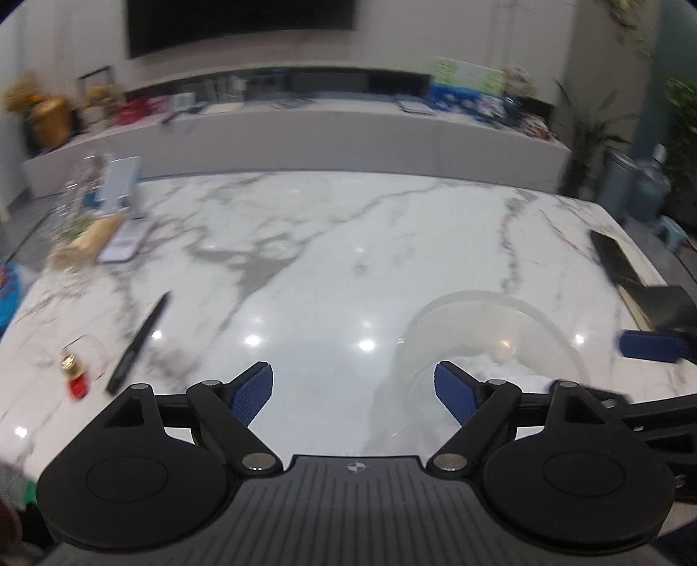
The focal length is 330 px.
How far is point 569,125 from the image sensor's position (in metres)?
1.38

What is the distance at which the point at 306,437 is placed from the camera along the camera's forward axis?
23.6 cm

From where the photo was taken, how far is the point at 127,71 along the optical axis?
1.12 metres

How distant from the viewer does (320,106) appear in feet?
4.24

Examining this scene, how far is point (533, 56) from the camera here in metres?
1.16

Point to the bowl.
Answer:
(492, 331)

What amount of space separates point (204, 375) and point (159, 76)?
175.8 cm

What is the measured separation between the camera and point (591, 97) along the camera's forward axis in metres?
1.20

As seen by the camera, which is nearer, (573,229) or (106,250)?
(106,250)

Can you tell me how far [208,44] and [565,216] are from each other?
5.422 ft

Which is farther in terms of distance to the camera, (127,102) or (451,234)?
(127,102)

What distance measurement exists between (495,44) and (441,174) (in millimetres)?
786

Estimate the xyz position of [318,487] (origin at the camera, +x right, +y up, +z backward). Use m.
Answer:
(-0.007, -0.036, -0.052)

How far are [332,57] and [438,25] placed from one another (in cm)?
53.7

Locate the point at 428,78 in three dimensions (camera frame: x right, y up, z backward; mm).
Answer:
(376, 1079, -1374)

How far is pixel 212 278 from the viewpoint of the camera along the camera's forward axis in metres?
0.36

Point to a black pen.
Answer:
(140, 344)

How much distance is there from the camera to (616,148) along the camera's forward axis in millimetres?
1299

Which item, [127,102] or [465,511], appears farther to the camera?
[127,102]
